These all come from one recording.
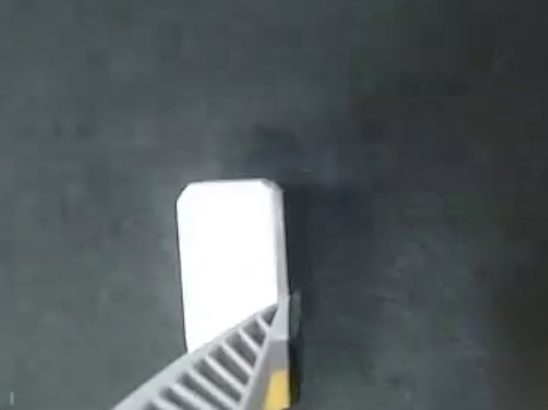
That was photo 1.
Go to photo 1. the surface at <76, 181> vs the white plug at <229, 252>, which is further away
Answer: the surface at <76, 181>
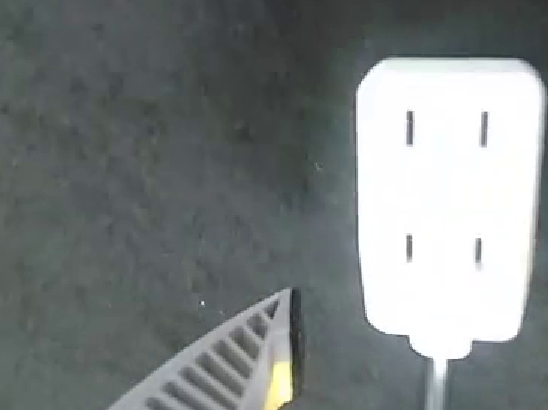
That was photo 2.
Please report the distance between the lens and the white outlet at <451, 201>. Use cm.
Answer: 11.0 cm
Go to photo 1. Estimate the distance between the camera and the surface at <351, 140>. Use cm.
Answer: 17.4 cm
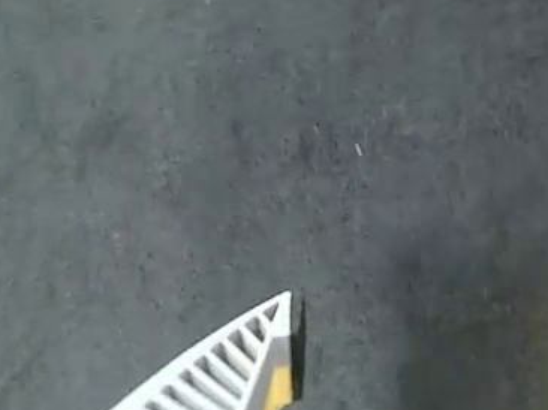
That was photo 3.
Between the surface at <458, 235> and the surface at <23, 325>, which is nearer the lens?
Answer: the surface at <458, 235>
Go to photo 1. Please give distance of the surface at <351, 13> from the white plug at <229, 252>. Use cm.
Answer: 6.9 cm
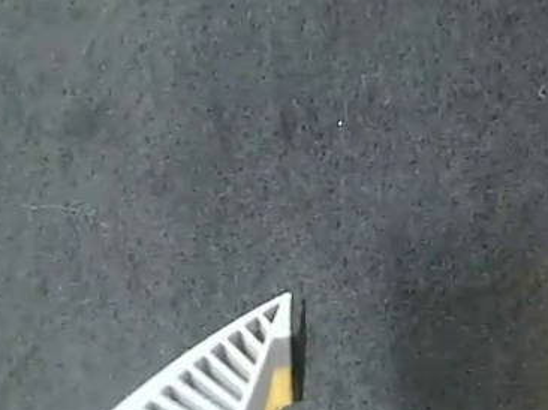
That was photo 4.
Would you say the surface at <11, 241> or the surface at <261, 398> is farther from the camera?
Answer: the surface at <11, 241>
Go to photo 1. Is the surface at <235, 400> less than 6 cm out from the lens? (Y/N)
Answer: N
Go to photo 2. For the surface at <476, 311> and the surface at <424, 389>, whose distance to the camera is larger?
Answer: the surface at <424, 389>
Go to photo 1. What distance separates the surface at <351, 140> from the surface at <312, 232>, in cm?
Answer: 2.6 cm
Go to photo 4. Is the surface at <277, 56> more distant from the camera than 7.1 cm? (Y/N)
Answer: Y
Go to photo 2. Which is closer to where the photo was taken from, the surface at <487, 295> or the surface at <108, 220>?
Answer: the surface at <487, 295>
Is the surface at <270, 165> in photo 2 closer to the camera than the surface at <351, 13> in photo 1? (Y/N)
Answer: Y
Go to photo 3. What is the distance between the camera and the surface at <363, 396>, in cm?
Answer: 14.4 cm
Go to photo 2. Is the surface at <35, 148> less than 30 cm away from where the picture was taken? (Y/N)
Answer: Y
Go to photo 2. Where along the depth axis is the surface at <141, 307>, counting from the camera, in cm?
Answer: 15.8 cm
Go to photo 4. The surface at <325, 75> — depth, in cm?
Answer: 15.3 cm
